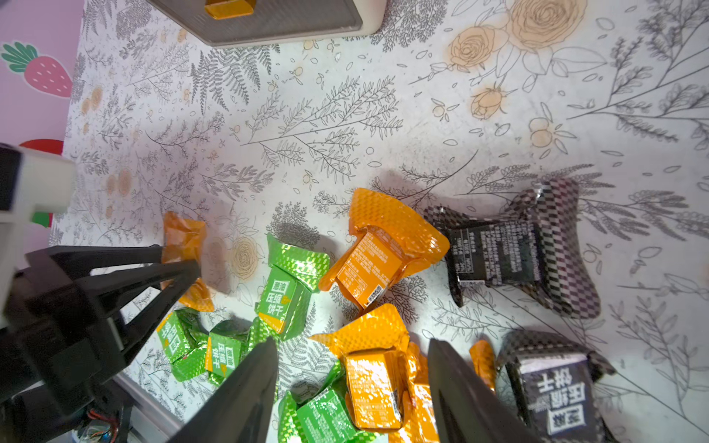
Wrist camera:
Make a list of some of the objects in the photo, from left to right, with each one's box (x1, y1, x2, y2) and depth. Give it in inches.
beige tray: [148, 0, 386, 47], 8.4 in
green snack packet: [171, 329, 208, 382], 10.2 in
green snack packet: [205, 320, 248, 378], 8.8 in
green snack packet: [256, 267, 311, 341], 7.8 in
green snack packet: [267, 234, 330, 293], 7.6 in
green snack packet: [278, 361, 379, 443], 7.1 in
black snack packet: [424, 178, 600, 319], 5.2 in
black snack packet: [446, 221, 541, 286], 5.4 in
black snack packet: [496, 330, 615, 443], 4.8 in

